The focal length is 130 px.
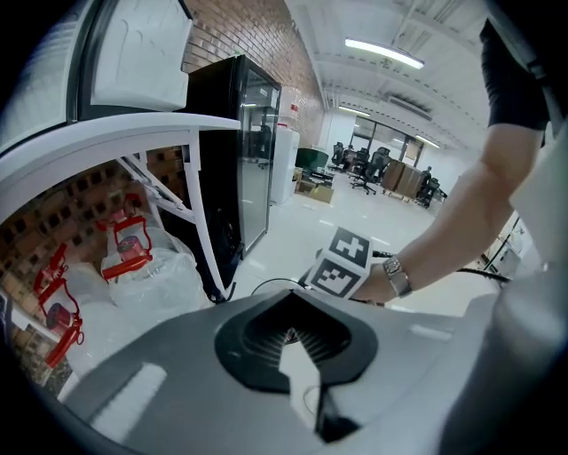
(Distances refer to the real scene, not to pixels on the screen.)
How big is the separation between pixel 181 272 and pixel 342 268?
0.37 m

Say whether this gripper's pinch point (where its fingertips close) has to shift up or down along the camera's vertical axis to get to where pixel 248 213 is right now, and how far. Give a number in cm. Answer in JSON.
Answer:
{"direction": "up", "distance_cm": 12.1}

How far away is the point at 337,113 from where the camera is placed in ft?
12.11

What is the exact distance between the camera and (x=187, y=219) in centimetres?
34.9

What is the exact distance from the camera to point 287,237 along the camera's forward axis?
113.2 cm

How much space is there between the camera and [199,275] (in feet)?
1.23

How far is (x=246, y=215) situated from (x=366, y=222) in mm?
1655

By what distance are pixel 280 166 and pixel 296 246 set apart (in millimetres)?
852

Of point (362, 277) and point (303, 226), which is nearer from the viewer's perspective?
point (362, 277)

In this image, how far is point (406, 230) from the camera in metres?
1.77

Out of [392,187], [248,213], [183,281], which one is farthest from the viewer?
[392,187]

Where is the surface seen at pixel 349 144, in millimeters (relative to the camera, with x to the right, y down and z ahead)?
(2203, -2897, 4097)

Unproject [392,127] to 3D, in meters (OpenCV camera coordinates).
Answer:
(3.743, -3.492, 3.373)

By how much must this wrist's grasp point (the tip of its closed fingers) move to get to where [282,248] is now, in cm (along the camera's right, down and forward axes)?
(-4.4, 12.2, 90.6)

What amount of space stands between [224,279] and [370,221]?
75.55 inches

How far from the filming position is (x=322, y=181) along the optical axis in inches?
71.38

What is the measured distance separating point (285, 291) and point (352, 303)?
5.1 centimetres

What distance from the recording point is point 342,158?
4.27 metres

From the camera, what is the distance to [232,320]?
0.200 ft

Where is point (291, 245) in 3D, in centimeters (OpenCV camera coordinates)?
(3.4, 16.1, 106.2)

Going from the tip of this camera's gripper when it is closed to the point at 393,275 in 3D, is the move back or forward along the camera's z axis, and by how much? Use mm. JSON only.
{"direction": "forward", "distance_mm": 32}

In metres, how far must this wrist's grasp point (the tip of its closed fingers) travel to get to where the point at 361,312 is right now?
0.06

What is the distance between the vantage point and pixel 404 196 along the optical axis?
10.415 ft

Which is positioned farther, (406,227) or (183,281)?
(406,227)

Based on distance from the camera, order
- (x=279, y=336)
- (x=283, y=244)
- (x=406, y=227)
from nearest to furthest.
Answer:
(x=279, y=336) < (x=283, y=244) < (x=406, y=227)

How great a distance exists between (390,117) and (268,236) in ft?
18.98

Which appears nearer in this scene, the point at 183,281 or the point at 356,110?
the point at 183,281
